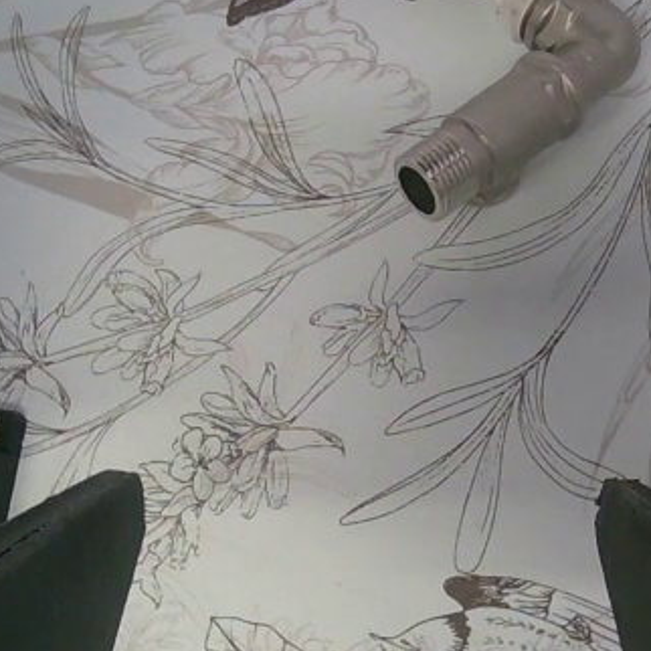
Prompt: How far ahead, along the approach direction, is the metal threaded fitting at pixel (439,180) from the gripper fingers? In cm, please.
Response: It's 9.0 centimeters.

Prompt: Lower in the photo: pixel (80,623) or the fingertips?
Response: Pixel (80,623) is lower in the photo.

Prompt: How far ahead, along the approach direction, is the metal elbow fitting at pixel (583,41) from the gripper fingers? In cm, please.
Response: It's 13.5 centimeters.

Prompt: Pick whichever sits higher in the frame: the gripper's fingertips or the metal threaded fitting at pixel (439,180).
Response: In the frame, the metal threaded fitting at pixel (439,180) appears higher than the gripper's fingertips.

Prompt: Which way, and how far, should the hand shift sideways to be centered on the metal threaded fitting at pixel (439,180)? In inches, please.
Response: Close to 0.8 inches to the right.

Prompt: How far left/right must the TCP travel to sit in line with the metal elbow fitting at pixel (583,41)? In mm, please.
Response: Probably 62 millimeters to the right.

